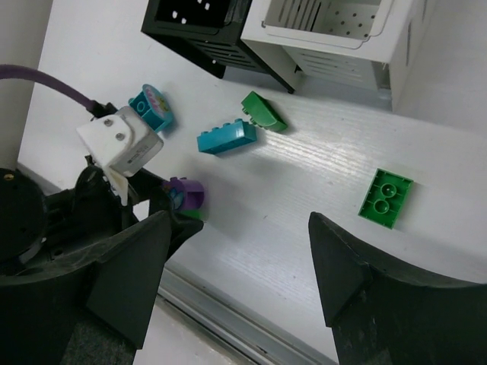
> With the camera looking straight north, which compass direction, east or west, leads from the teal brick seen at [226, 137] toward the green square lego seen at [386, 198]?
east
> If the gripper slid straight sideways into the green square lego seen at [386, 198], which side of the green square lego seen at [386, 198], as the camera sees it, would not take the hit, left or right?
right
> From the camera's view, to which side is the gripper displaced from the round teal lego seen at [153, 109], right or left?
right
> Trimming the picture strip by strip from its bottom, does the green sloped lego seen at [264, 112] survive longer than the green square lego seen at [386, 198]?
yes
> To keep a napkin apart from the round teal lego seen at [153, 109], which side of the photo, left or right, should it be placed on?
right
